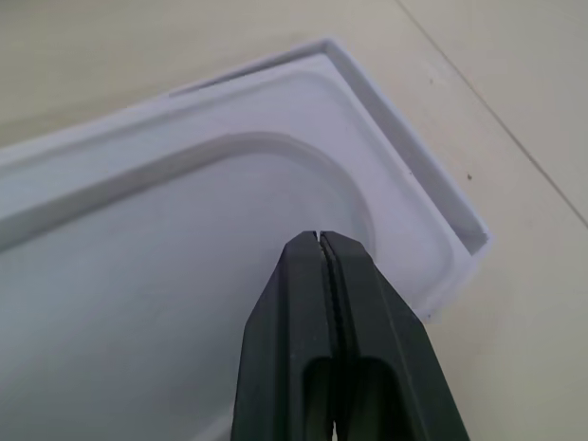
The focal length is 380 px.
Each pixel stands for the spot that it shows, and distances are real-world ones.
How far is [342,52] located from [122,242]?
4.24 inches

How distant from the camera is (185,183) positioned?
4.18 inches

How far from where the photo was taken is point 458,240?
0.395 feet

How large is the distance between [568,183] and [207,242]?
0.16m

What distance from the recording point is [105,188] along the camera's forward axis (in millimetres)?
96

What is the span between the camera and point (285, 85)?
0.13m

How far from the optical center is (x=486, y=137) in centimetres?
16.1

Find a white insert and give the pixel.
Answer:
[129,276]

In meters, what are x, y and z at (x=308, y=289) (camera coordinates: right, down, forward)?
(0.003, 0.012, 0.068)

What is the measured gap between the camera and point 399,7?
17.6 centimetres

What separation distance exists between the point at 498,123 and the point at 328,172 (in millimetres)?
97

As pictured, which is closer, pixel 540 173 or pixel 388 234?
pixel 388 234

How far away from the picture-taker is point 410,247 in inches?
4.61

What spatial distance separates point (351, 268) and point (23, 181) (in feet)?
0.27

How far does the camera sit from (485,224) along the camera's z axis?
0.433 feet

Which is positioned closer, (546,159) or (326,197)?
(326,197)

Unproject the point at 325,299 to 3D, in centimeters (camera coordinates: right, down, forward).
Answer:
(0.6, 1.4, 6.7)

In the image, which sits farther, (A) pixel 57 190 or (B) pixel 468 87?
(B) pixel 468 87
